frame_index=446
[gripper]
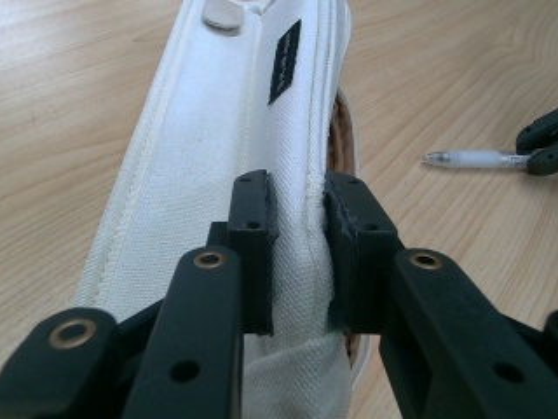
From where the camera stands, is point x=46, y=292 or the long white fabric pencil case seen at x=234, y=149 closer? point x=46, y=292
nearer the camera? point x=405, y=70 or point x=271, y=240 point x=271, y=240
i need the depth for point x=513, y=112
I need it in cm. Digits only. 29.5
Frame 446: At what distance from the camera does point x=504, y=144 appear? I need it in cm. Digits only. 27.0
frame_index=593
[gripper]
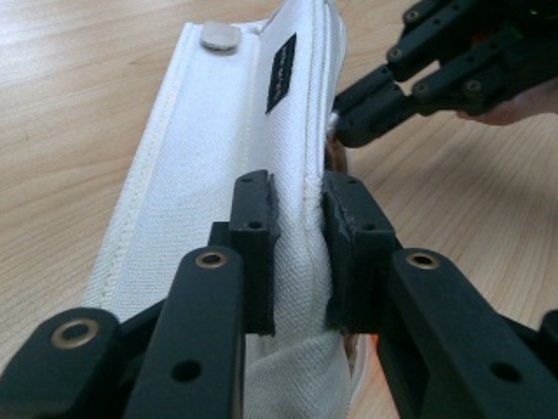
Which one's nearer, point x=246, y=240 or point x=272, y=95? point x=246, y=240
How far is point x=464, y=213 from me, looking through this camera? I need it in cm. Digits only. 25.0
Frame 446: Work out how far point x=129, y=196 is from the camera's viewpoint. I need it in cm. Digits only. 17.4
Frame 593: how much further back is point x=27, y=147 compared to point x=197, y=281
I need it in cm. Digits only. 11.8
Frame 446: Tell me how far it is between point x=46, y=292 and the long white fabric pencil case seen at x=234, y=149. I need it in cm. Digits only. 10.4
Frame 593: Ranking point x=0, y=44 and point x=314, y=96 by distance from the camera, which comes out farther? point x=0, y=44
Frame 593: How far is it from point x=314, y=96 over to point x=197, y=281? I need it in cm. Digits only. 10.2
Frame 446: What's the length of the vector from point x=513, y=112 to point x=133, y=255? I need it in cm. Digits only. 29.4
